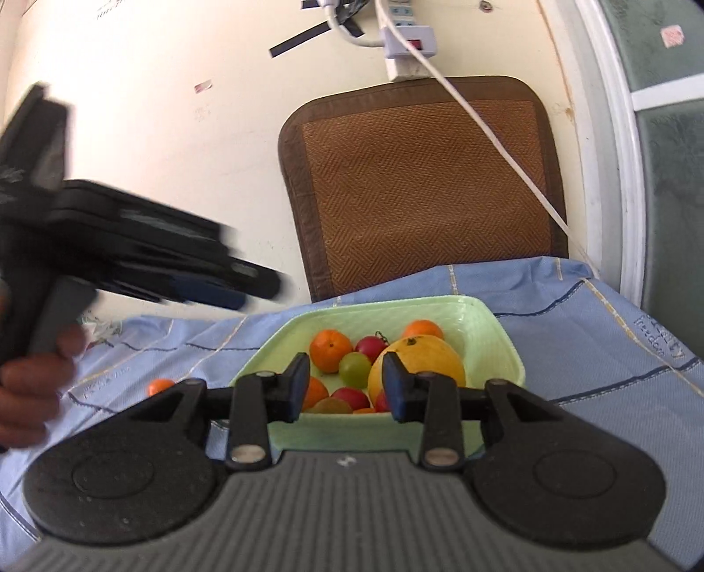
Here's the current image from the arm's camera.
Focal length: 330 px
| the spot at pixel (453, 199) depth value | 404 millimetres. |
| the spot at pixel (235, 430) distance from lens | 64 millimetres. |
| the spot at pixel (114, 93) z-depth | 429 millimetres. |
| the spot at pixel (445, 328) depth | 281 millimetres. |
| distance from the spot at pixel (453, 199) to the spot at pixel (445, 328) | 202 millimetres. |
